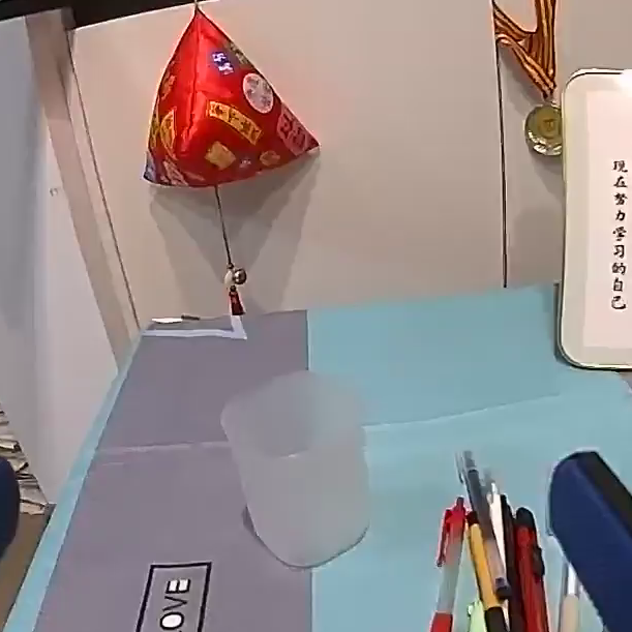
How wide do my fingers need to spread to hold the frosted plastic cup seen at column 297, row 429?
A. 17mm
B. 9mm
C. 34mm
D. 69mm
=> D
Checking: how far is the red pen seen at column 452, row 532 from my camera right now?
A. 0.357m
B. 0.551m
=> A
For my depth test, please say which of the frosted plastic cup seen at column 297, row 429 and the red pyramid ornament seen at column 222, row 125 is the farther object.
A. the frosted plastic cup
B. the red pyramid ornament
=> B
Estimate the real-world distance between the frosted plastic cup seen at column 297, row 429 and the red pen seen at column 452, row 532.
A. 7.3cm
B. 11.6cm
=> B
